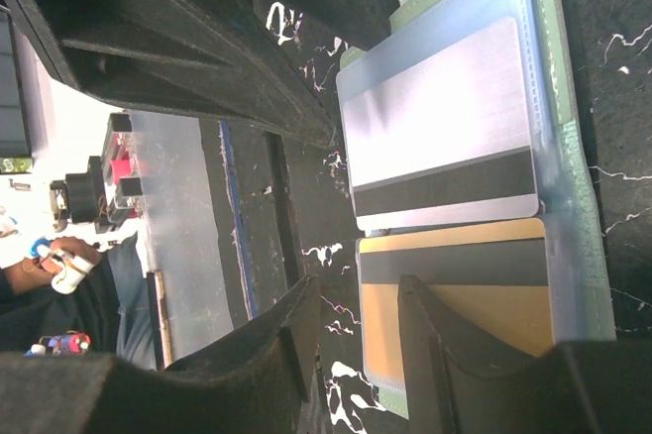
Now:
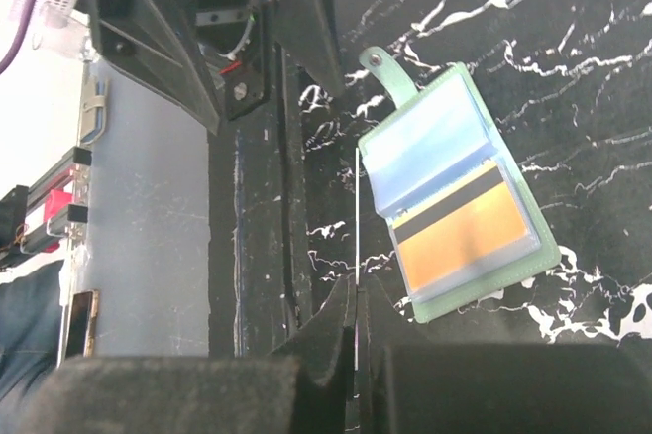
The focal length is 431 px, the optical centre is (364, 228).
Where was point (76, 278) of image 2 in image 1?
[147, 253]
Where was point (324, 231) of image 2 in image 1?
[320, 254]
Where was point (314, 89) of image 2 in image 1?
[278, 10]
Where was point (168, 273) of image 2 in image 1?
[198, 269]
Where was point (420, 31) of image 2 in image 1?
out of view
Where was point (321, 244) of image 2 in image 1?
[319, 272]
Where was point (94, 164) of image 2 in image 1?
[134, 130]
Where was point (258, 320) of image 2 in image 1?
hidden
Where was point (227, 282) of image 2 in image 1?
[240, 297]
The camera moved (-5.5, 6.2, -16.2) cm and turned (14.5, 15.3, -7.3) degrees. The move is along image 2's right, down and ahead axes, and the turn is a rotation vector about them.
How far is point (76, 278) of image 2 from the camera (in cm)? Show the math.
In image 1: (147, 253)
Lens distortion: small
Without the rotation = (147, 253) rotated by (-14.5, -15.3, 7.3) degrees = (-50, 340)
Parallax in x = -50 - 76 = -126 px
Pixels from centre = -50 - 364 = -414 px
Depth = (focal length * move right - pixels from centre * move ahead) / parallax = (431 * (-5.5) - (-414) * (-16.2)) / (-126) = (-2370.5 - 6706.8) / (-126) = -9077.3 / (-126) = 72.0 cm
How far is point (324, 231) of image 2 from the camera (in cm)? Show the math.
In image 1: (320, 254)
Lens distortion: small
Without the rotation = (320, 254) rotated by (-14.5, -15.3, 7.3) degrees = (181, 359)
Parallax in x = 181 - 324 = -143 px
Pixels from centre = 181 - 364 = -183 px
Depth = (focal length * move right - pixels from centre * move ahead) / parallax = (431 * (-5.5) - (-183) * (-16.2)) / (-143) = (-2370.5 - 2964.6) / (-143) = -5335.1 / (-143) = 37.3 cm
